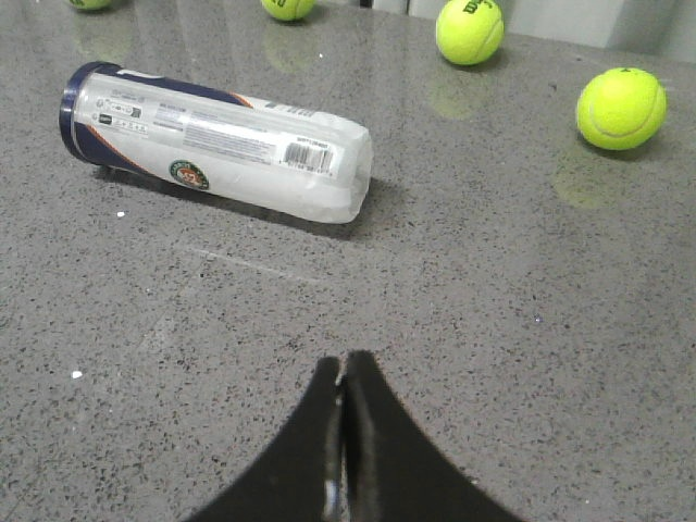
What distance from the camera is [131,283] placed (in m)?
0.34

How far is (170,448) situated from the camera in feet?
0.89

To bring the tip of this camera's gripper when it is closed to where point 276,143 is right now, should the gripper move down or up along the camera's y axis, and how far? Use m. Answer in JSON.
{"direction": "up", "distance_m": 0.100}

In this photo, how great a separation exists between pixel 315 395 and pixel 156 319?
0.840ft

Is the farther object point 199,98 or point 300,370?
point 199,98

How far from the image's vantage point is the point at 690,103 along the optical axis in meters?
0.52

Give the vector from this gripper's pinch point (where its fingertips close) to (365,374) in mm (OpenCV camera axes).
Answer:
(1, -8, -15)

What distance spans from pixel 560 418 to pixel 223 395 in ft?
0.59

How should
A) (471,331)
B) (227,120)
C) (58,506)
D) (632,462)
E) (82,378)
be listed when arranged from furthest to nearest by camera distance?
(227,120) > (471,331) > (82,378) > (632,462) > (58,506)

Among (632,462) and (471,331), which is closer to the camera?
(632,462)

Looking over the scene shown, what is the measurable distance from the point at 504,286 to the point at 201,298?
0.639ft

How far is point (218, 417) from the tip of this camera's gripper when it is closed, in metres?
0.19

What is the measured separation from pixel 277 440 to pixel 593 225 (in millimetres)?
373

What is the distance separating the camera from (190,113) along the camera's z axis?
14.30 inches

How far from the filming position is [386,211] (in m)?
0.40

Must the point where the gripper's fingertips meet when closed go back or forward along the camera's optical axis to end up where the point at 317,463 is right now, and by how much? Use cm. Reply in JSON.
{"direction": "back", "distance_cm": 4.3}

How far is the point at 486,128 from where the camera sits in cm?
48.2

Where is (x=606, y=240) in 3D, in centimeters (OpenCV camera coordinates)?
(18.7, -0.5, 38.6)

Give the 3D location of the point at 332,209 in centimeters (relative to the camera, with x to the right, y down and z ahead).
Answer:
(-0.8, -2.6, 35.3)

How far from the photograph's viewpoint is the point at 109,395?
0.29m

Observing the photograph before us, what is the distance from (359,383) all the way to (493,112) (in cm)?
45.2

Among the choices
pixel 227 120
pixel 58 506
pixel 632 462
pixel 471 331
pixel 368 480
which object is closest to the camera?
pixel 368 480

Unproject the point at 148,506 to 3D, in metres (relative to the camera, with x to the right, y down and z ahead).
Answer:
(-0.091, 0.120, 0.251)

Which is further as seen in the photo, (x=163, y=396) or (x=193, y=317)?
(x=193, y=317)

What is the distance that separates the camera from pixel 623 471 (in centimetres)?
26.9

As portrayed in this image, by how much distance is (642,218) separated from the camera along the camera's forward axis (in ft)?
1.32

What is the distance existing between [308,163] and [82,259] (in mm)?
163
